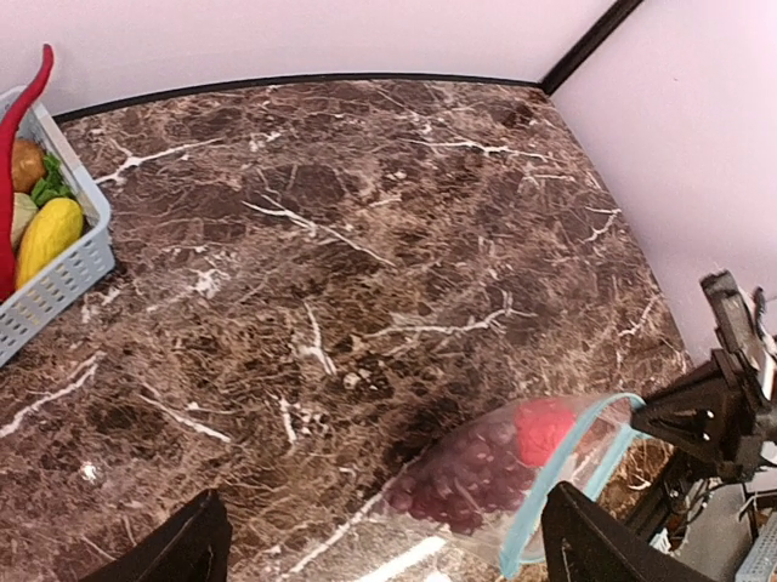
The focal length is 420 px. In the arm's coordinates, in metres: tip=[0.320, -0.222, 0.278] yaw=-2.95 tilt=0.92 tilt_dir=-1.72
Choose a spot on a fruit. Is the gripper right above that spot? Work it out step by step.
Fruit: pixel (55, 227)
Going straight down, the gripper lands at: (260, 481)
Offset right in the image: about -0.203 m
Offset up in the image: about 0.177 m
Image right, in the arm's axes = (cos(yaw), sin(yaw)) = (cos(-2.95), sin(-2.95)) = (-0.982, -0.190)
Image up, in the arm's axes = (-sin(yaw), cos(yaw)) = (0.190, -0.982)
Move = offset right * image right + offset up * image up = -0.203 * (-0.982, -0.190) + 0.177 * (0.190, -0.982) = (0.233, -0.135) m
New position = tip + move = (0.320, -0.222) + (0.233, -0.135) = (0.553, -0.357) m
Distance to move = sqrt(0.233^2 + (-0.135)^2) = 0.269 m
Lined up (within 0.02 m)? 0.269 >= 0.02, so no
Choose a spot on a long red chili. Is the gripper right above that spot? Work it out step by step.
Long red chili: pixel (46, 66)
Going straight down, the gripper lands at: (260, 481)
Offset right in the image: about -0.260 m
Offset up in the image: about 0.305 m
Image right, in the arm's axes = (cos(yaw), sin(yaw)) = (cos(-2.95), sin(-2.95)) = (-0.982, -0.190)
Image up, in the arm's axes = (-sin(yaw), cos(yaw)) = (0.190, -0.982)
Move = offset right * image right + offset up * image up = -0.260 * (-0.982, -0.190) + 0.305 * (0.190, -0.982) = (0.313, -0.250) m
New position = tip + move = (0.320, -0.222) + (0.313, -0.250) = (0.633, -0.472) m
Distance to move = sqrt(0.313^2 + (-0.250)^2) = 0.401 m
Lined up (within 0.02 m)? 0.401 >= 0.02, so no
